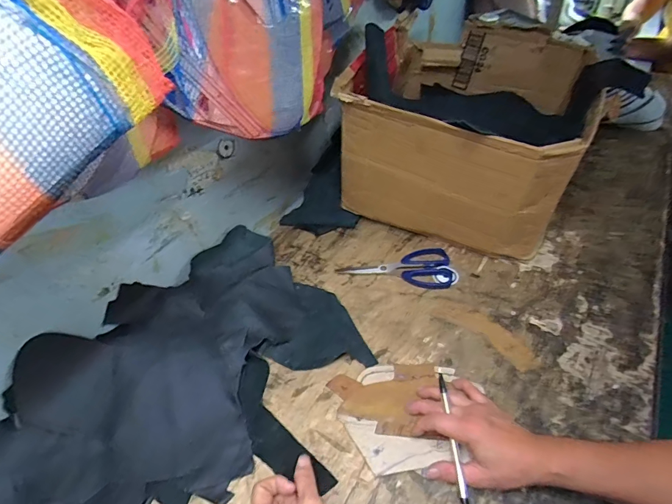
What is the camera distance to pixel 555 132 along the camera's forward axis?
2.126ft

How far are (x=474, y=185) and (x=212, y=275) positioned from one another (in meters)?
0.410

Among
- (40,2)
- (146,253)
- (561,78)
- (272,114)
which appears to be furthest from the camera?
(561,78)

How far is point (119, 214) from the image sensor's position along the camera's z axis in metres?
0.495

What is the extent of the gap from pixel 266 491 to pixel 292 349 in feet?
0.664

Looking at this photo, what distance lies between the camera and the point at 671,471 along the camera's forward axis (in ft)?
1.156

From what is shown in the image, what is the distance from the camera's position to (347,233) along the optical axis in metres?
0.729

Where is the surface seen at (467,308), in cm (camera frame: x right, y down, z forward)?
(19.6, 8.4, 57.5)

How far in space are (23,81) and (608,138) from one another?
3.368 ft

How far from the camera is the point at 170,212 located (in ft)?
1.839

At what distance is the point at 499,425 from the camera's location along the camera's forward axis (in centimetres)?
40.0

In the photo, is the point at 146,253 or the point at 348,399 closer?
the point at 348,399

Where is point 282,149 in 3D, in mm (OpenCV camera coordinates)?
(-98, -186, 704)

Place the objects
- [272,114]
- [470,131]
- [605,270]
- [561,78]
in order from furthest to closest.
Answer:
[561,78] → [605,270] → [470,131] → [272,114]

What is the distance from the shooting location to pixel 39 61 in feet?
0.622

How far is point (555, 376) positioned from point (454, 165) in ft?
0.999

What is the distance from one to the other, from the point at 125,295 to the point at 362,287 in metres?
0.353

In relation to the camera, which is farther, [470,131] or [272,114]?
[470,131]

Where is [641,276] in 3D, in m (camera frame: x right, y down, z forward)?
(0.466, 0.038, 0.587)

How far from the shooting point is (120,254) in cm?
52.0

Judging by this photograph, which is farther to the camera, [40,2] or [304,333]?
[304,333]

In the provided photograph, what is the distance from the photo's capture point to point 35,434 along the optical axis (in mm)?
453

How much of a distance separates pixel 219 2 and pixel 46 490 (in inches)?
20.98
